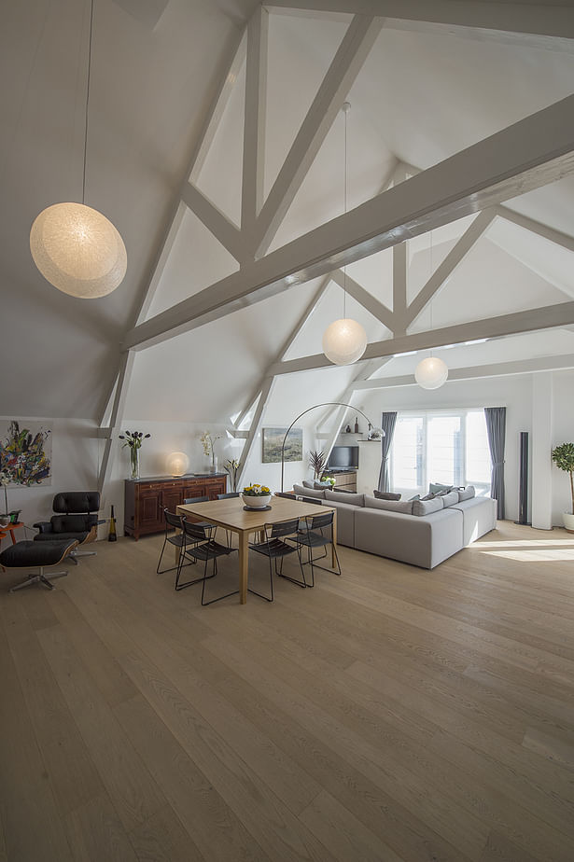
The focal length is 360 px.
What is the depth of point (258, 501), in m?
4.56
